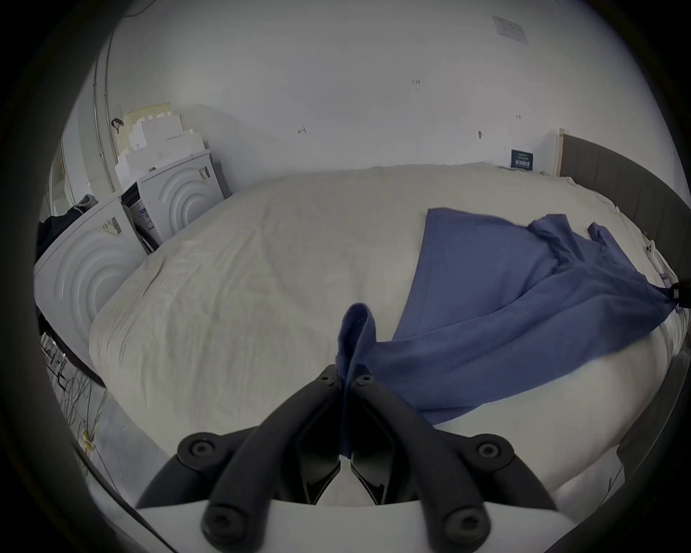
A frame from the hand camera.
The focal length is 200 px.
Comparing how far the spot at pixel 218,172 and the spot at pixel 386,415 are from the camera, the farther is the spot at pixel 218,172.
The spot at pixel 267,187 appears at a camera distance of 91 centimeters.
The real-world distance between the spot at pixel 386,415 and the spot at pixel 315,102 is approximately 125 centimeters.
Of the spot at pixel 396,203 and the spot at pixel 192,318, nearest the camera position is the spot at pixel 192,318.
The distance from the spot at pixel 267,187 to the spot at pixel 248,373 is 96 centimeters.
